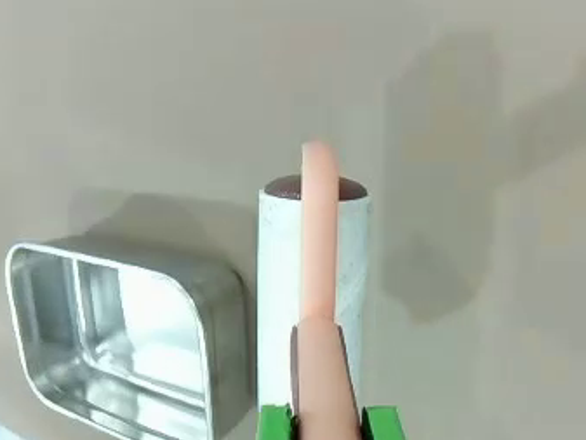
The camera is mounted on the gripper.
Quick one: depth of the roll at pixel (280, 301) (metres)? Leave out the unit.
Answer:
0.225
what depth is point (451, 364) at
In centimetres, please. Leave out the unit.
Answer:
32.2
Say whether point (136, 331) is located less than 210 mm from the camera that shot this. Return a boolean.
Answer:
False
